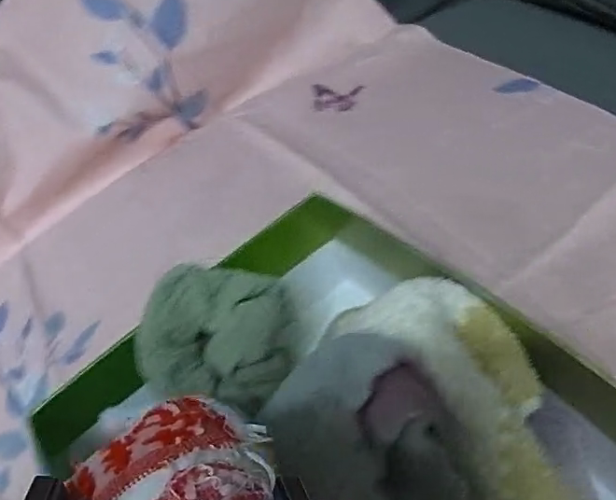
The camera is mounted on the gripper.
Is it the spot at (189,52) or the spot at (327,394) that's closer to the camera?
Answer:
The spot at (327,394)
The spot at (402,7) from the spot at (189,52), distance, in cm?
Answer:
Approximately 28.3 cm
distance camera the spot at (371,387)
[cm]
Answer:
Approximately 19.9 cm
